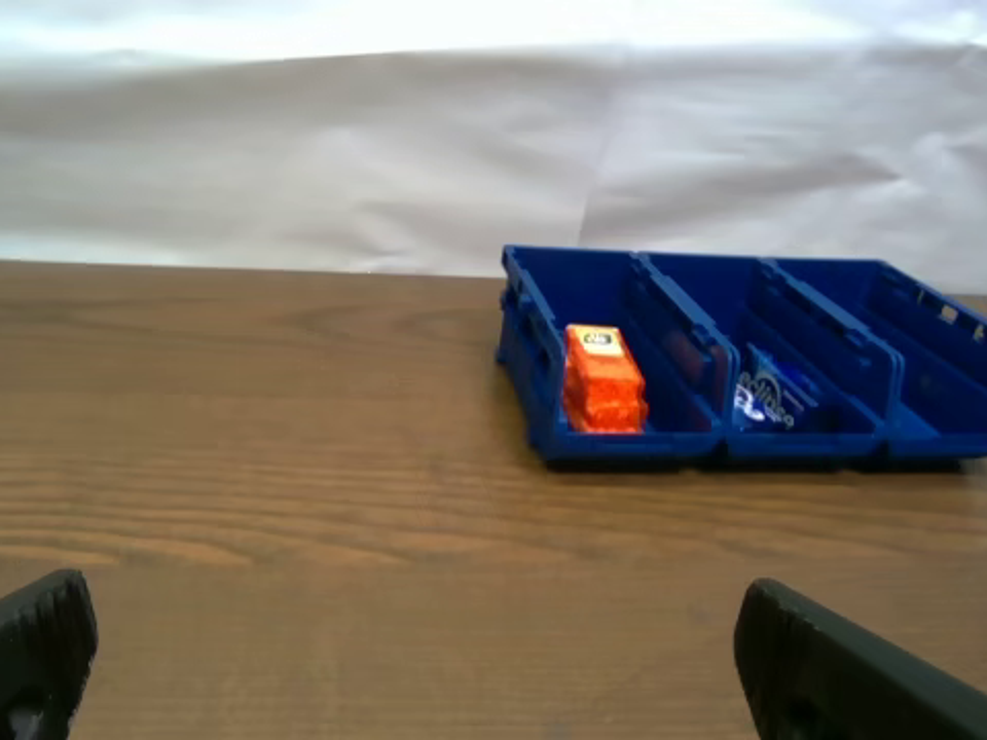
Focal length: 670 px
> In the direction the fingers point, how far is the orange candy at (605, 408) ahead of the jaws?
I'd say 29.0 centimetres.
> In the left-right direction, how far is the orange candy at (605, 408) from the fingers?
10.6 centimetres right.
